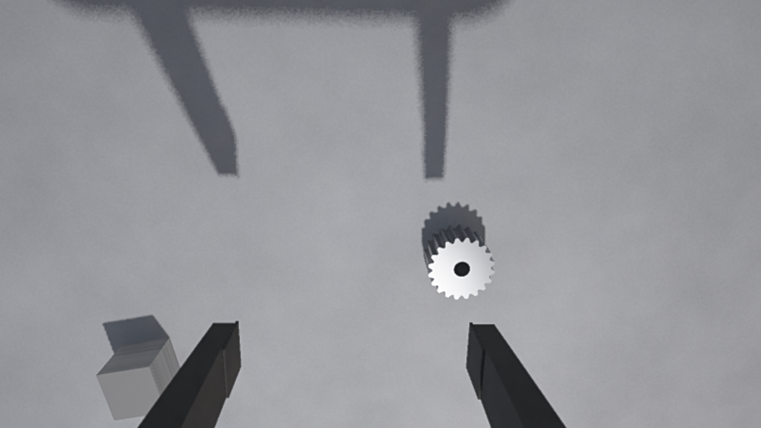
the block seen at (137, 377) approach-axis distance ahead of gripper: 5 centimetres
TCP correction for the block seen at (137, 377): left 9 centimetres / down 4 centimetres
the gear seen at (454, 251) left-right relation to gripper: right
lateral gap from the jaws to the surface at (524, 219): right 7 centimetres
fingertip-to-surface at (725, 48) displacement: right 13 centimetres / up 8 centimetres / forward 6 centimetres
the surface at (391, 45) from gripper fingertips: 11 centimetres
